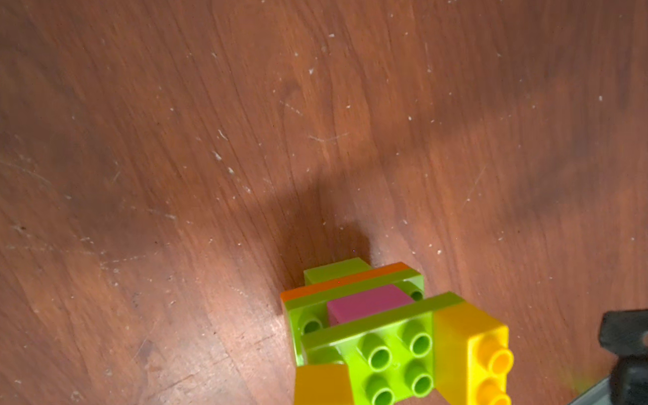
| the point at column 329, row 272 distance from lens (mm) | 170 |
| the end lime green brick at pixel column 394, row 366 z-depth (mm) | 118 |
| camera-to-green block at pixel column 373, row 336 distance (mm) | 115 |
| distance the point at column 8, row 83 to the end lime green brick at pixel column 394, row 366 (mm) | 176 |
